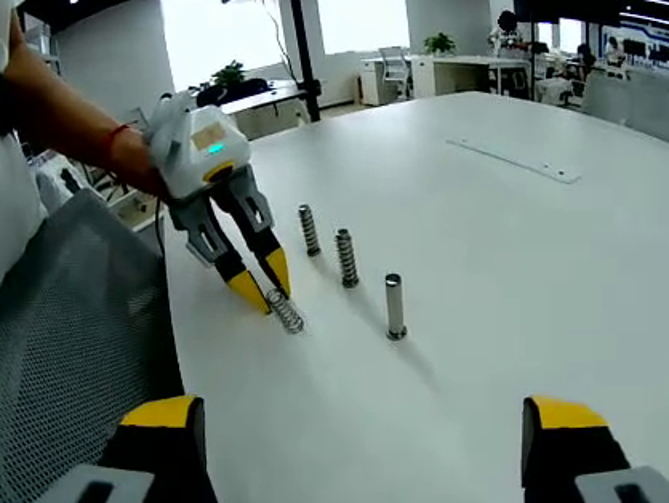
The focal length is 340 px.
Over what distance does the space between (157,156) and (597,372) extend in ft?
1.207

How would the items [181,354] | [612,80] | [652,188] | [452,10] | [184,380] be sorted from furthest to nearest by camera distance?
[452,10], [612,80], [652,188], [181,354], [184,380]

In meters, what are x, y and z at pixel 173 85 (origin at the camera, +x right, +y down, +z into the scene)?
(-2.214, -2.190, 3.792)

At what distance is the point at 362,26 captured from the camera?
14.590ft

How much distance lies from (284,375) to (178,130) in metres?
0.201

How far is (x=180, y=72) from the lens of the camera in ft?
12.275

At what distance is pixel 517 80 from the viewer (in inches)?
135.03

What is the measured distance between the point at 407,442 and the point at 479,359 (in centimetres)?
8.6

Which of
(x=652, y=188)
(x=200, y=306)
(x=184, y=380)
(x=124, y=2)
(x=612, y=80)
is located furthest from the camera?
(x=124, y=2)

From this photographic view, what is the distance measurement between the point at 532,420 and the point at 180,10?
5066mm

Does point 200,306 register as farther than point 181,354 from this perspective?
Yes

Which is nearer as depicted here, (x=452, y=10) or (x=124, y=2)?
(x=124, y=2)

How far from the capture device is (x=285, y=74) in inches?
170.62

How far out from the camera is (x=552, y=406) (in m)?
0.083

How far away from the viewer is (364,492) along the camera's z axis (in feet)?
0.539

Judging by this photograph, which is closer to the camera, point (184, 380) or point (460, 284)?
point (184, 380)

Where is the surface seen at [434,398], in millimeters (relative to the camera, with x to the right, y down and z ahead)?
(67, 102, 211)

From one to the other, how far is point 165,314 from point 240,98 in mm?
2224

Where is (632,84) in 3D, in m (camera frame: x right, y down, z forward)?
(0.910, -0.524, 0.638)

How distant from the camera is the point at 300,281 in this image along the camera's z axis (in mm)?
346

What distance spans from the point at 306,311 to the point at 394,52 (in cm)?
490.4

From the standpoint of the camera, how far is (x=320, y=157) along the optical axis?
26.45 inches

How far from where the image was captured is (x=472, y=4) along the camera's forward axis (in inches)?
189.11
